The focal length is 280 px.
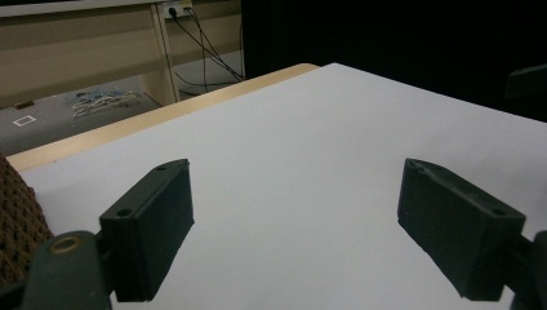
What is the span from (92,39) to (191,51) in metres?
0.51

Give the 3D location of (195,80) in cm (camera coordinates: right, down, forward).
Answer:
(-61.5, -58.6, 219.9)

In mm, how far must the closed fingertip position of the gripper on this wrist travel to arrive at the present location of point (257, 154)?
284

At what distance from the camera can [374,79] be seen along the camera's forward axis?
63.1 centimetres

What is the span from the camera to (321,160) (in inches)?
15.20

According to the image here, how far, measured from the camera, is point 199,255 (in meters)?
0.26

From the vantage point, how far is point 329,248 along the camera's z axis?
27.0 cm

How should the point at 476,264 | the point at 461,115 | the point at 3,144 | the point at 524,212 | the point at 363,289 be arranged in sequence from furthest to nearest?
the point at 3,144, the point at 461,115, the point at 524,212, the point at 363,289, the point at 476,264

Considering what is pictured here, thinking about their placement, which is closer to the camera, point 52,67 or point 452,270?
point 452,270

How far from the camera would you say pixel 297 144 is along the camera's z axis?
0.42m

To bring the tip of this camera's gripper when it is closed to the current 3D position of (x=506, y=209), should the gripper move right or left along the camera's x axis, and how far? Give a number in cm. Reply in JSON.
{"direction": "right", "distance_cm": 4.6}

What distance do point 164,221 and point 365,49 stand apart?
1161mm

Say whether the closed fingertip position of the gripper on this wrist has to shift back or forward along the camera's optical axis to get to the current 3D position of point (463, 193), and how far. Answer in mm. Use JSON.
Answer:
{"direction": "back", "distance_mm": 40}

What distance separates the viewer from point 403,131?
0.45 meters

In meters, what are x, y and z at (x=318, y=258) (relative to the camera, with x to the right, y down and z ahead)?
(0.042, 0.097, 0.262)

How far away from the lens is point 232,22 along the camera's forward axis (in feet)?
5.70

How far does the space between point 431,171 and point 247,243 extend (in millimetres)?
218

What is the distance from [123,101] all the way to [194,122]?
1.89m

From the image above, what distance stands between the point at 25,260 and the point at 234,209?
0.17 meters

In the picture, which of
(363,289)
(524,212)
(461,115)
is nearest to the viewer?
(363,289)

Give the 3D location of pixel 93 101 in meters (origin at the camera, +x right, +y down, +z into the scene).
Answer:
(-1.311, -0.392, 2.023)

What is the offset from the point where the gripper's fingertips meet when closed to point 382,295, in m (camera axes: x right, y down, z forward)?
(0.082, 0.110, 0.120)

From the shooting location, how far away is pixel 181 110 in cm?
54.7

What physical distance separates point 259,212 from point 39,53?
163.8 centimetres

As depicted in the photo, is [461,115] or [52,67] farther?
[52,67]

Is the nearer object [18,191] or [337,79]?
[18,191]

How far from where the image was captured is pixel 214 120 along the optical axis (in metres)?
0.47
